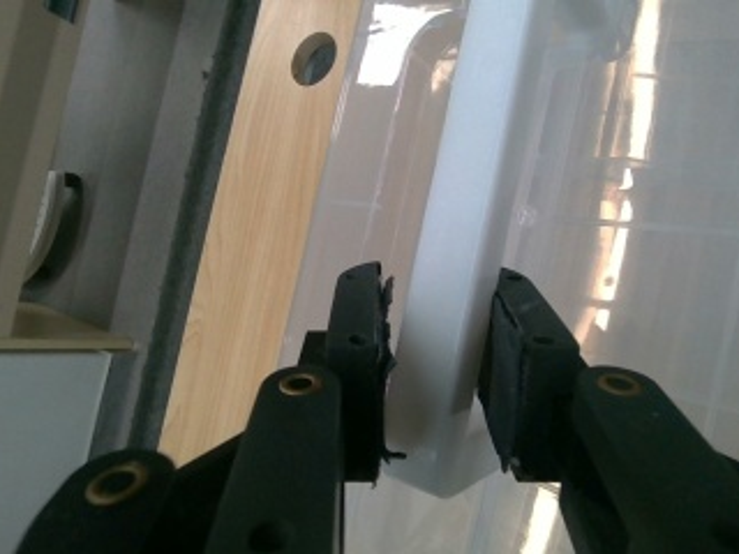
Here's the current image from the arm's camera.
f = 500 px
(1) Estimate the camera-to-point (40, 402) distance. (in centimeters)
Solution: 127.4 cm
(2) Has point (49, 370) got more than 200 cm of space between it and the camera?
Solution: Nope
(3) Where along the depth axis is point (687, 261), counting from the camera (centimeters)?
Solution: 26.4 cm
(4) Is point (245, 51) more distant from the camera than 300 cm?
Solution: Nope
